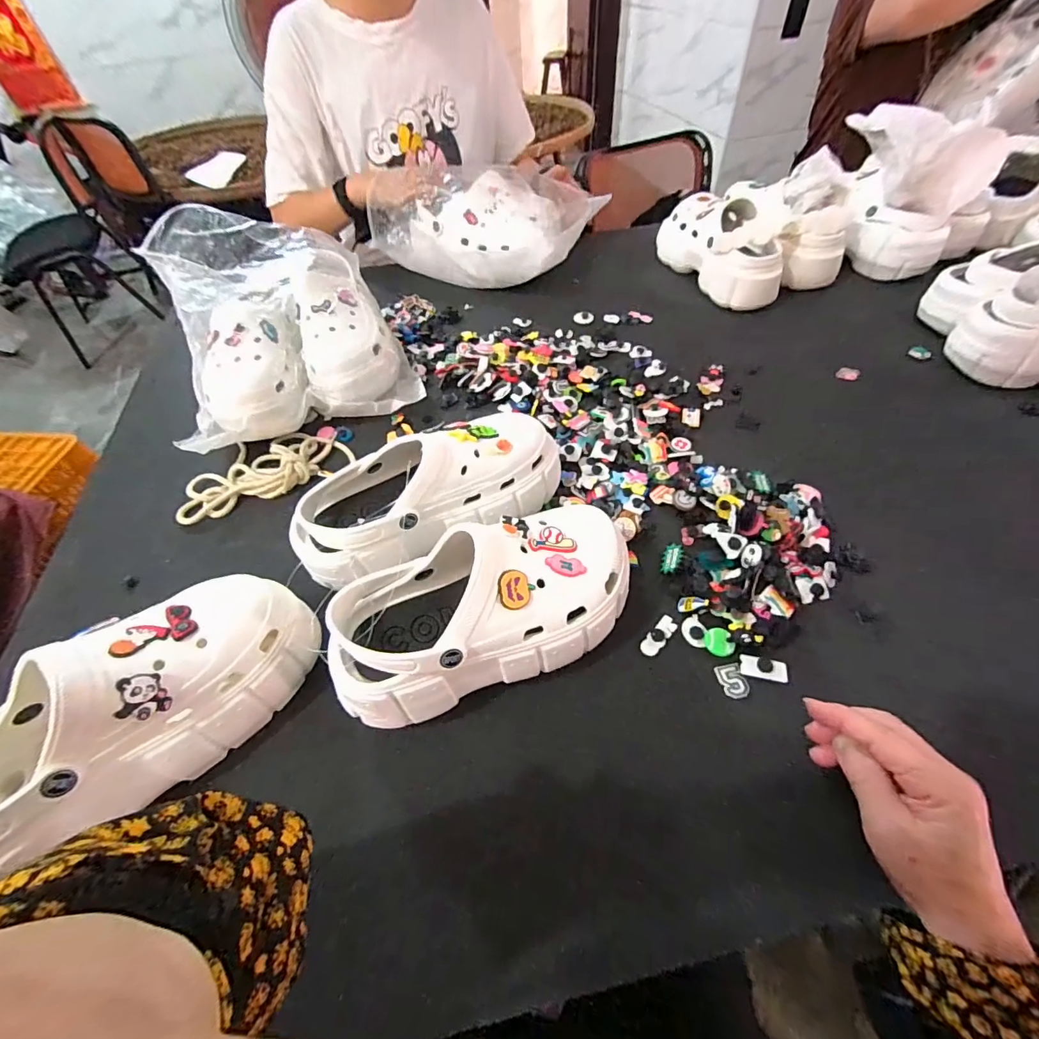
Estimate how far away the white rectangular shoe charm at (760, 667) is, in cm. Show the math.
Edge pixels: (738, 665), (788, 674)
Real span ≈ 3.9 cm
Span in the image = sqrt((788 - 738)^2 + (674 - 665)^2) = 51 px
Focal length ≈ 460 px
Distance = focal length * real span / span in the image = 460 * 3.9 / 51 = 35.2 cm
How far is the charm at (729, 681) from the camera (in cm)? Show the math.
Edge pixels: (723, 664), (742, 699)
Real span ≈ 3.2 cm
Span in the image = sqrt((742 - 723)^2 + (699 - 664)^2) = 40 px
Distance = focal length * real span / span in the image = 460 * 3.2 / 40 = 36.8 cm
